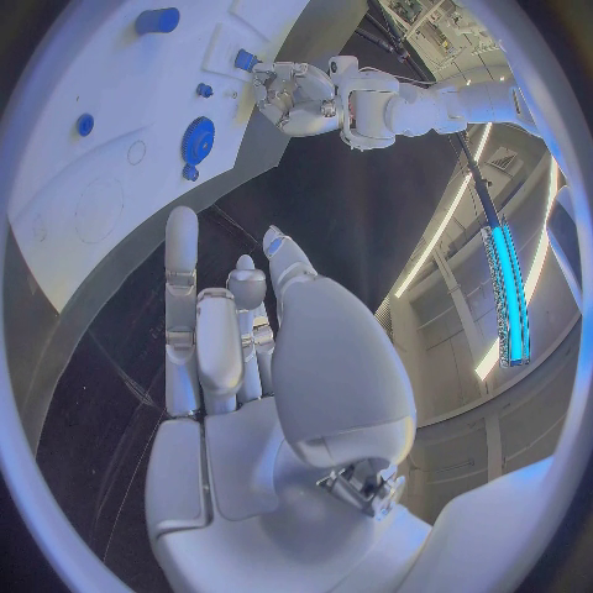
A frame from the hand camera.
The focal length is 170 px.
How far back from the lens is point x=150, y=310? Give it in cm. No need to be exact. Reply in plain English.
The scene depth at point x=150, y=310 is 59 cm.
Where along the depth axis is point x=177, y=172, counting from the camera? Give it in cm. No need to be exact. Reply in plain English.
Along the camera's viewing axis, point x=177, y=172 is 19 cm out.
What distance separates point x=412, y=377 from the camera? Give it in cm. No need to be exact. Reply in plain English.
The picture puts point x=412, y=377 at a depth of 154 cm.
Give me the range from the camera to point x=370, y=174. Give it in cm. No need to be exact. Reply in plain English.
Point x=370, y=174 is at a depth of 77 cm.
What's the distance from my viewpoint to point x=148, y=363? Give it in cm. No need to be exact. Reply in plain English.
The camera's distance to point x=148, y=363 comes out to 53 cm.
